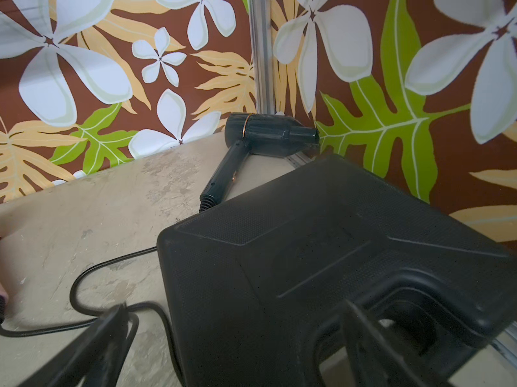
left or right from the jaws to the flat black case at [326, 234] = Right
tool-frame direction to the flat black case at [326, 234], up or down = Down
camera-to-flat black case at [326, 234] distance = 7.2 inches
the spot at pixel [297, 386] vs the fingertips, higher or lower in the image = Lower
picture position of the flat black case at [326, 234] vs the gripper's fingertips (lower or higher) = Higher
